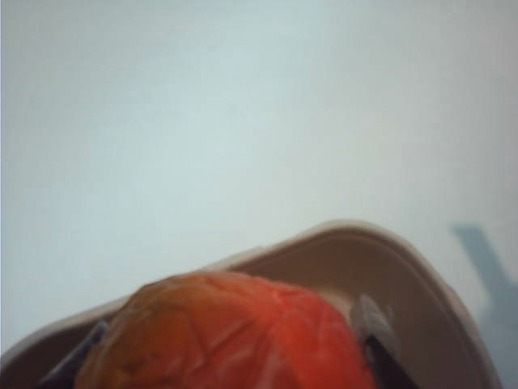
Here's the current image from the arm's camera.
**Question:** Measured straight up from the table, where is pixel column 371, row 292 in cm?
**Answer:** 1.6 cm

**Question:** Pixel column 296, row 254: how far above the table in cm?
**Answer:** 4.1 cm

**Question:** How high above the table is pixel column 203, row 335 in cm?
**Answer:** 11.8 cm

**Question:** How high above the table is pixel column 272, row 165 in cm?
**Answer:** 0.0 cm

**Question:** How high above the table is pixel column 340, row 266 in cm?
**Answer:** 2.3 cm

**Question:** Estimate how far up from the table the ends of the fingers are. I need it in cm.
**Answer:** 9.1 cm

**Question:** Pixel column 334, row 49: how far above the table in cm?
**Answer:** 0.0 cm

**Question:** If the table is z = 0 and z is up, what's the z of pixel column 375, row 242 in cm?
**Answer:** 4.4 cm

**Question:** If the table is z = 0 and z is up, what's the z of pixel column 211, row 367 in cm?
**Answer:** 12.0 cm

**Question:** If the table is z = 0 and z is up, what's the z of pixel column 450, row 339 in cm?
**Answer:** 3.9 cm

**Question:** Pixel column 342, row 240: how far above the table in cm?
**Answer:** 4.2 cm

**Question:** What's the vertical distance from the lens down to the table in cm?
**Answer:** 19.3 cm

